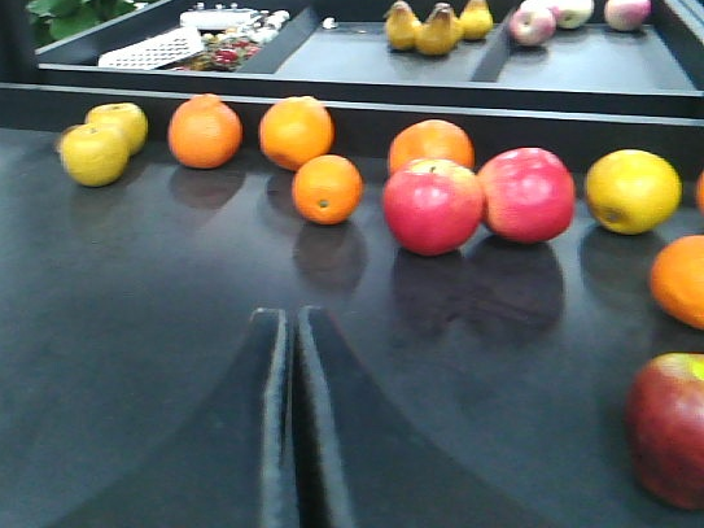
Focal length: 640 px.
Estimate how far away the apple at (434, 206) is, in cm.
60.8
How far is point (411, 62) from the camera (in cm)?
128.0
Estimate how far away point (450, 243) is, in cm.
60.9
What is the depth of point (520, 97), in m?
0.887
